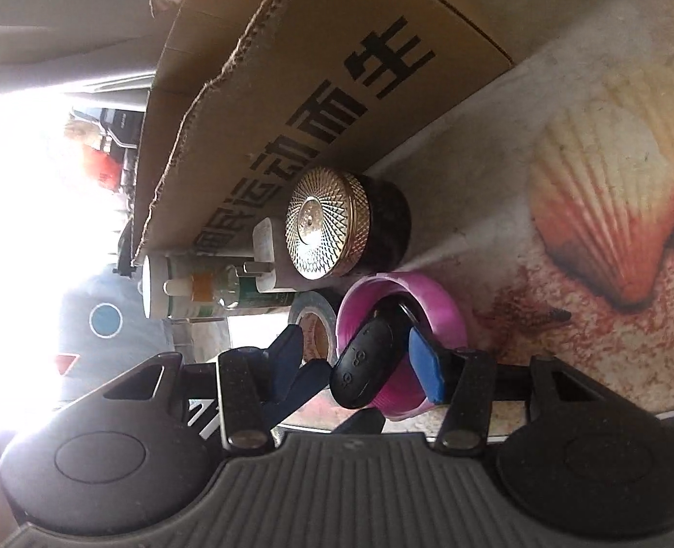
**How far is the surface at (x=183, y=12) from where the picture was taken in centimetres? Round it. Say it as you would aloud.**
Twenty-six centimetres

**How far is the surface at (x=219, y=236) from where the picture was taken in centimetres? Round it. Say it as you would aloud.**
Twenty-seven centimetres

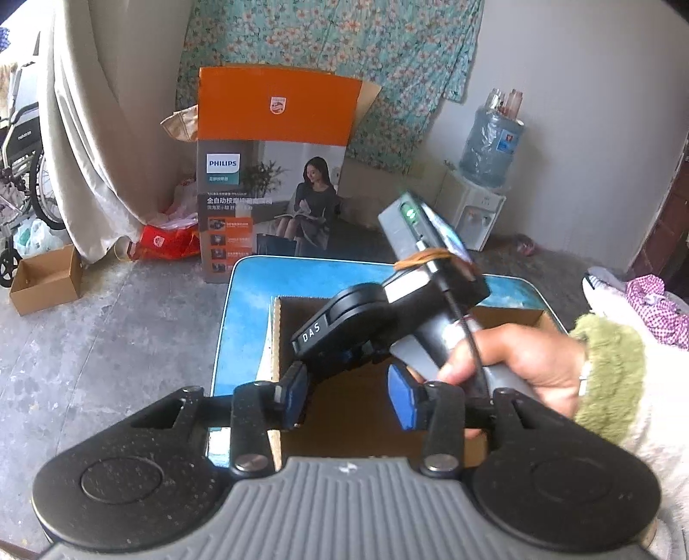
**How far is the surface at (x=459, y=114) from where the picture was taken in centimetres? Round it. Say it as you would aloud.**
One hundred thirty-nine centimetres

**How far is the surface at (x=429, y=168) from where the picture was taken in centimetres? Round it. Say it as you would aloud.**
One hundred fifty-eight centimetres

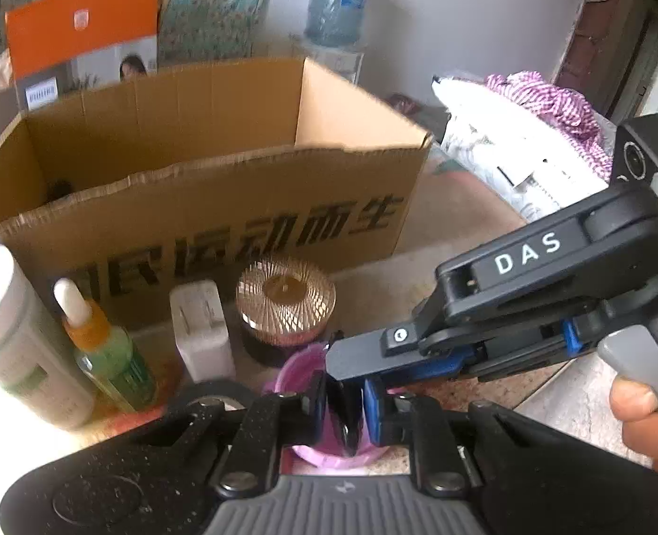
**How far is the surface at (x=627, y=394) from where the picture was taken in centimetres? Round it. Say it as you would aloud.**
Nine centimetres

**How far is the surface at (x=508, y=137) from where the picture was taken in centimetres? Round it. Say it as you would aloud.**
Fifty-two centimetres

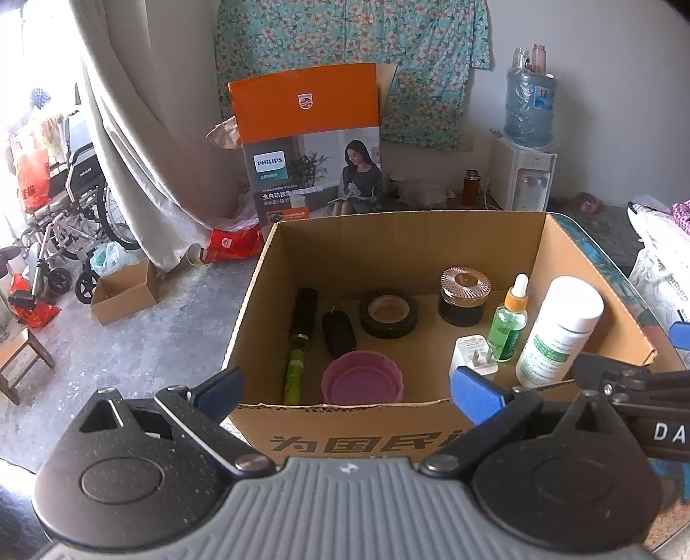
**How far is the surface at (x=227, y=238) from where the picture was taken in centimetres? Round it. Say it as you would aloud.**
One hundred twenty-four centimetres

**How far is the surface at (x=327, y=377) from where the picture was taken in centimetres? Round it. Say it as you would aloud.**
Twenty-eight centimetres

